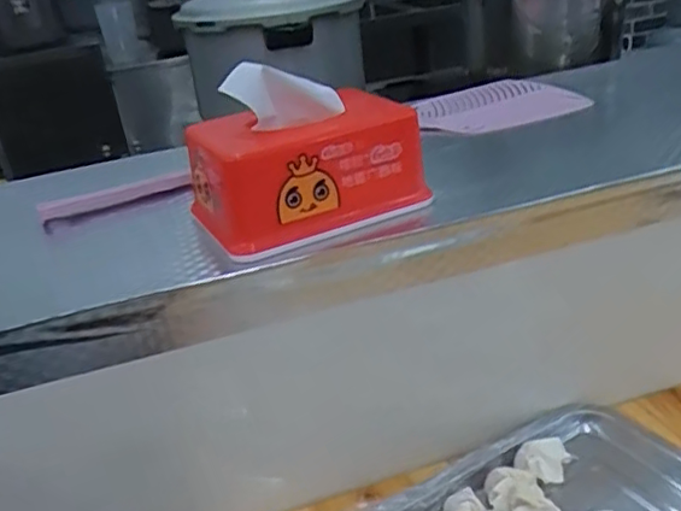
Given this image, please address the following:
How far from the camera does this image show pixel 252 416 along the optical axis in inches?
19.56

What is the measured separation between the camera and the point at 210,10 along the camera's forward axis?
3.366 ft

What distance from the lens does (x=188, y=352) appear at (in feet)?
1.459

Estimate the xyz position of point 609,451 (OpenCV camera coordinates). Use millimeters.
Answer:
(214, 156, 547)

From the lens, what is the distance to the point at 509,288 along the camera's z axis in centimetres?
51.2

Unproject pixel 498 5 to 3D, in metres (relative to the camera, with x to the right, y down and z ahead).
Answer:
(0.225, -0.357, 0.974)

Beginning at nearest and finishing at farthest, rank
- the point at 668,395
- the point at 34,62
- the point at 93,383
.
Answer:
the point at 93,383
the point at 668,395
the point at 34,62

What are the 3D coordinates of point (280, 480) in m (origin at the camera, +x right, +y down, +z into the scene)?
(-0.048, 0.179, 0.534)

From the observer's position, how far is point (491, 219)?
48.2cm

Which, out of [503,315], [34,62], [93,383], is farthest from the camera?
[34,62]

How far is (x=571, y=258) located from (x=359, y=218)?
0.170 meters

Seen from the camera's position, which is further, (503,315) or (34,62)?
(34,62)

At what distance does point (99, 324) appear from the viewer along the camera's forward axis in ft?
1.365

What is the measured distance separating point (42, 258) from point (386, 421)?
309mm

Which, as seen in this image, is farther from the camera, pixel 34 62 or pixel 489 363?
pixel 34 62

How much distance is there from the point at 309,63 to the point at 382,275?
615 mm

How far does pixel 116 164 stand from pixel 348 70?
47.9 centimetres

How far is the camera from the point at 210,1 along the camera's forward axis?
1.032 m

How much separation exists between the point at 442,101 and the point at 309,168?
333 millimetres

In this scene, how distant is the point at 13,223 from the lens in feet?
1.753

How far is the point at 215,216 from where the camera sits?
46.1 cm

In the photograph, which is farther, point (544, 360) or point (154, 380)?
point (544, 360)

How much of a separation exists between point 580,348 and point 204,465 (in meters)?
0.313
